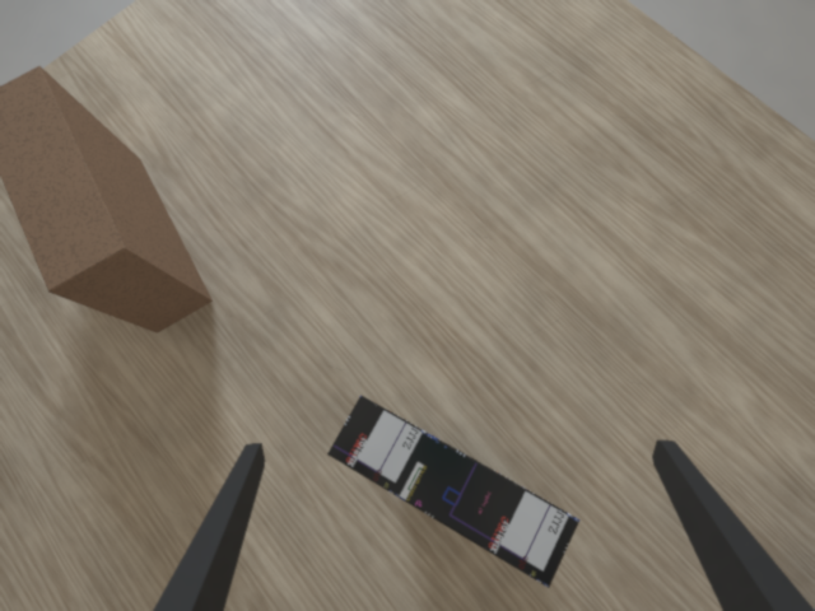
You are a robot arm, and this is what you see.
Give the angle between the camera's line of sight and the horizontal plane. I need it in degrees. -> 75°
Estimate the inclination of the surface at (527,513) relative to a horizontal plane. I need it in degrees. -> 0°
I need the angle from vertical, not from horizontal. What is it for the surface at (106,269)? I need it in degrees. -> 0°
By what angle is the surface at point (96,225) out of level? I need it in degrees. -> 0°
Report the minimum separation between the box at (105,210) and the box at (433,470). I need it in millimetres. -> 175 mm
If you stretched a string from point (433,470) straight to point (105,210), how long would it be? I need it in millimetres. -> 251 mm
